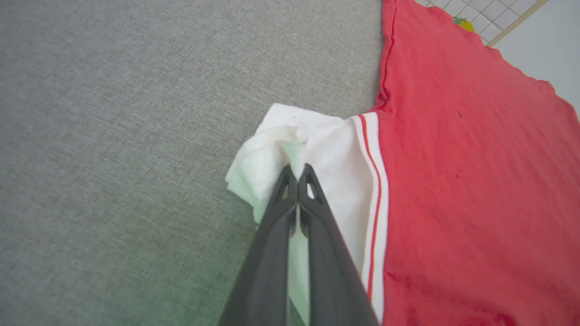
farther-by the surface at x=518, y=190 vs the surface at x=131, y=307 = 8.6 cm
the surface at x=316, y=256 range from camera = 6.3 cm
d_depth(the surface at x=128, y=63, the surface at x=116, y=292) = 3.6 cm
